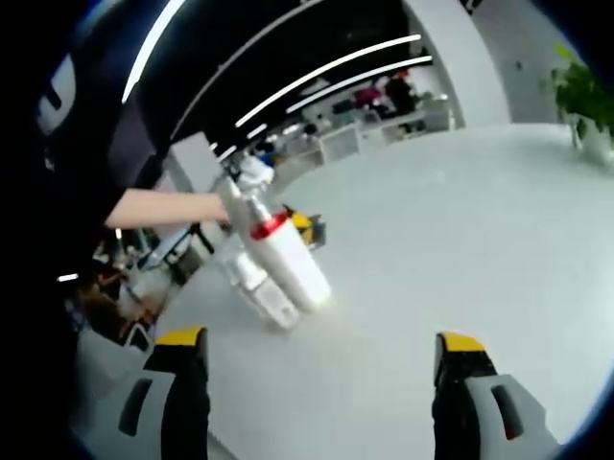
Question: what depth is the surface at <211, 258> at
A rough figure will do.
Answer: 65 cm

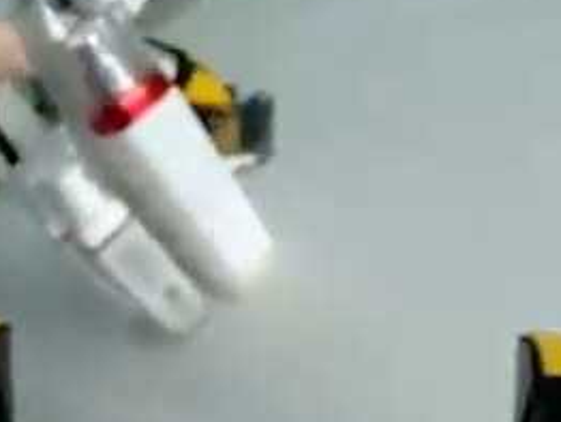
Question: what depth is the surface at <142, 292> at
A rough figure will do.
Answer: 22 cm

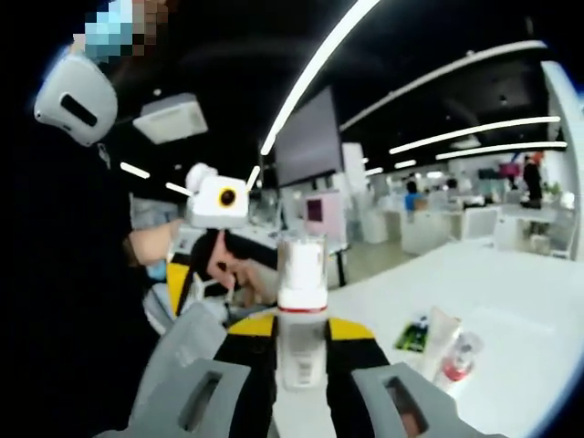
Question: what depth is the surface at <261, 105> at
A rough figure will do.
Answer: 259 cm

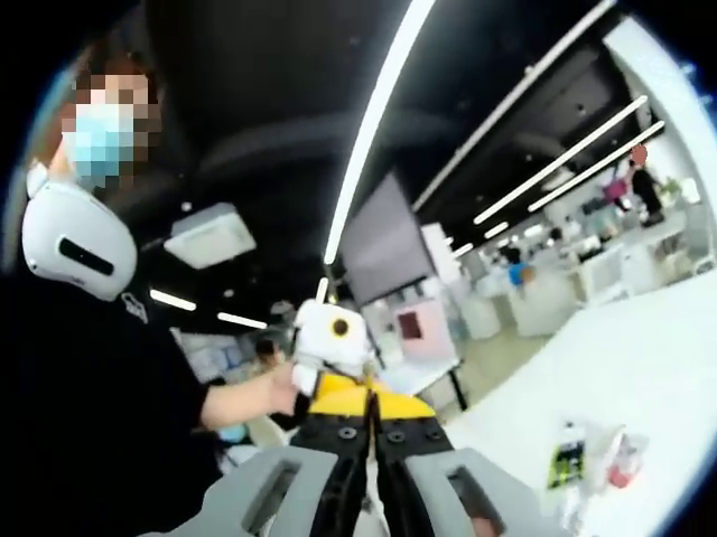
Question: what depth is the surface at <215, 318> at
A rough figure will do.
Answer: 470 cm

